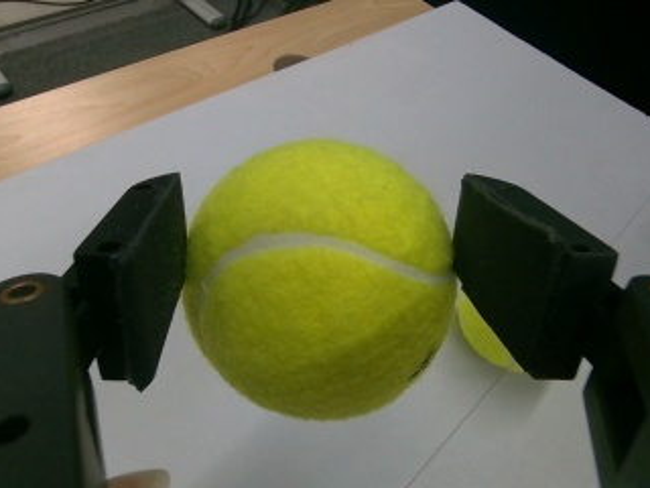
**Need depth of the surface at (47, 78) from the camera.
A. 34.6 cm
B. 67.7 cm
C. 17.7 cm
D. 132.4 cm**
D

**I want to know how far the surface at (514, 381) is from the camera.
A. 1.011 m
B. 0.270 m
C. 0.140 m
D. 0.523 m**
B

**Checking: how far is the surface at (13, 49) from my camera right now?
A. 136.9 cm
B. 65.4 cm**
A

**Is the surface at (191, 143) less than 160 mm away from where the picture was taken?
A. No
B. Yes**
A

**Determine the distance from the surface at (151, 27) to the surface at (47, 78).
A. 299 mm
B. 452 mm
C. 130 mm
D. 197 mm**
B

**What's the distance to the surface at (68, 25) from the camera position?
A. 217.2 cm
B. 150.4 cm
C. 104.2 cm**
B

